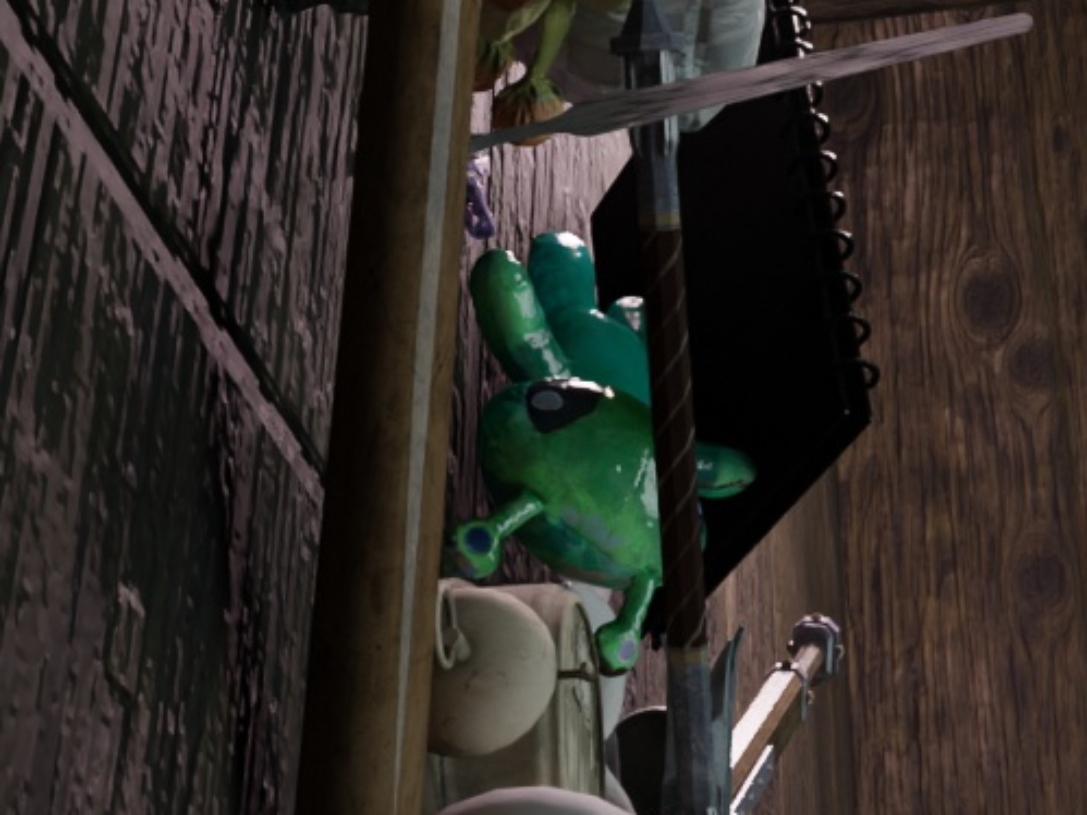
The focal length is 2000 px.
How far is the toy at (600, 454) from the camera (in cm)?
67.7
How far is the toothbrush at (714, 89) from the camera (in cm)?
51.4
